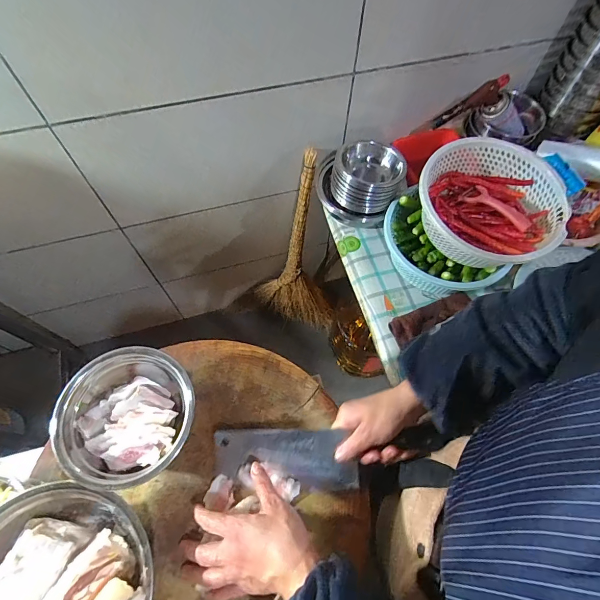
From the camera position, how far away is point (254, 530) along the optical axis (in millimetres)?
353

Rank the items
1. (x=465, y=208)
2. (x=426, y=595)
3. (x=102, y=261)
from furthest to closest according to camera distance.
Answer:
1. (x=102, y=261)
2. (x=465, y=208)
3. (x=426, y=595)

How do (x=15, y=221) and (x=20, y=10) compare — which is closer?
(x=20, y=10)

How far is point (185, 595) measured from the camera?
391 mm

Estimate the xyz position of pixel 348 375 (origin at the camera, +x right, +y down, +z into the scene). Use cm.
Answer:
(18.2, 28.3, 132.7)

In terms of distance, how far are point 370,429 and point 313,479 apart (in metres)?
0.10

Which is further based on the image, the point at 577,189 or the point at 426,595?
the point at 577,189

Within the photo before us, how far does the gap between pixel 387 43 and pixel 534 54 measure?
0.40 m

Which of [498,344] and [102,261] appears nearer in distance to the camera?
[498,344]

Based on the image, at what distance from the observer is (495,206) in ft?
2.34

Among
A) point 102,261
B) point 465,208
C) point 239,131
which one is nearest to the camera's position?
point 465,208

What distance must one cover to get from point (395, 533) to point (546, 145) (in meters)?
0.89

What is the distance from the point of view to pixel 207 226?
3.295ft

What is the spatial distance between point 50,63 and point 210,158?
0.32 meters

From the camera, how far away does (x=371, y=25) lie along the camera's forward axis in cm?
67.8

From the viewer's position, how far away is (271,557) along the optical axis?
33.7cm

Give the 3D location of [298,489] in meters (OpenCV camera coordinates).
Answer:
(-0.002, 0.227, 0.427)

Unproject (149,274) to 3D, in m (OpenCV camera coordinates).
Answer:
(-0.477, -0.080, 1.125)

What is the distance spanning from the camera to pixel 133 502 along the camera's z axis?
42.9 centimetres

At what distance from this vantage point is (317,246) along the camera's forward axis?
4.075 ft

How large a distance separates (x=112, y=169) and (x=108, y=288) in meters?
0.49

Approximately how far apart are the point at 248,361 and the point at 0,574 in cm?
32.8

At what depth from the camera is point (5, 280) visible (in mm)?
962
